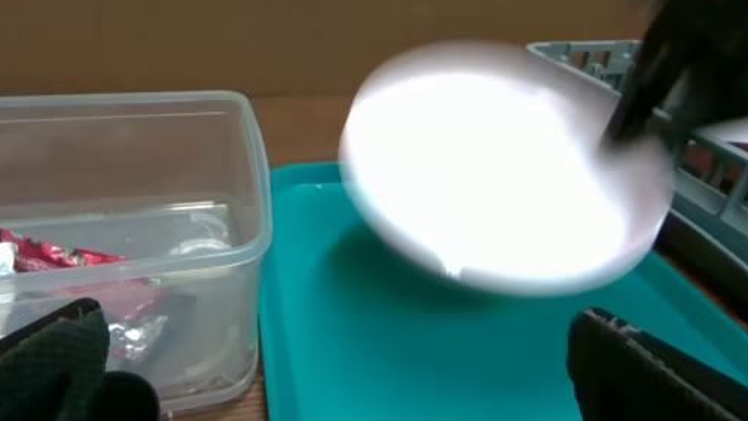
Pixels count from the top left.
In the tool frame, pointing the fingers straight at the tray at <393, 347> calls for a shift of 3.3 cm to the right and 16.3 cm down.
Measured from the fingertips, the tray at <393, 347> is 21.9 cm away.
